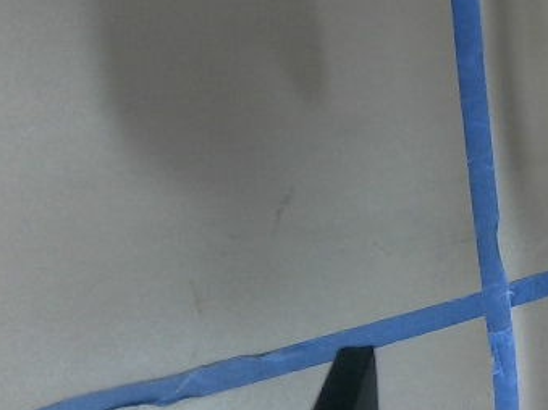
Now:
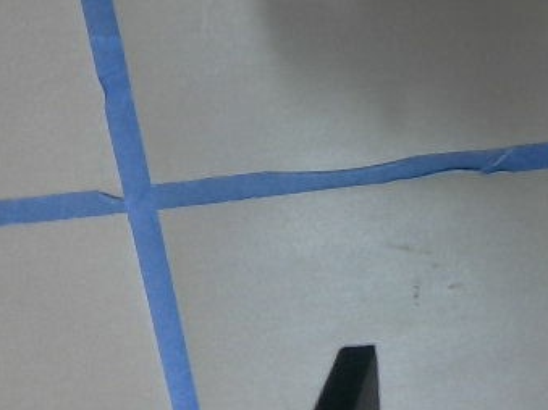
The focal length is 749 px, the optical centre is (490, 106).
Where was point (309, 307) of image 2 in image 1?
out of view
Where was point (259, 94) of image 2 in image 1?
out of view
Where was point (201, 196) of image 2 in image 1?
out of view
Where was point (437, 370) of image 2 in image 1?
out of view
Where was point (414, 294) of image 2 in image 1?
out of view
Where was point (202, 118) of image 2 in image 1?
out of view
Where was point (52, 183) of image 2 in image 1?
out of view
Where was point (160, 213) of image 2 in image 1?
out of view
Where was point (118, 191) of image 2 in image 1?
out of view
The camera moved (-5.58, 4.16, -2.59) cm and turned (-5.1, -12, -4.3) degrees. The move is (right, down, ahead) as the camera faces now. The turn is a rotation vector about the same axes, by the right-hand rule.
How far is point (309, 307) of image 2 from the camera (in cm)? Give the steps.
Same point in image 1: out of view, so can't triangulate
Estimated depth ≈ 29.6 cm
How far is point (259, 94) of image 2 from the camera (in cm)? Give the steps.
Same point in image 1: out of view, so can't triangulate
Estimated depth ≈ 27.0 cm
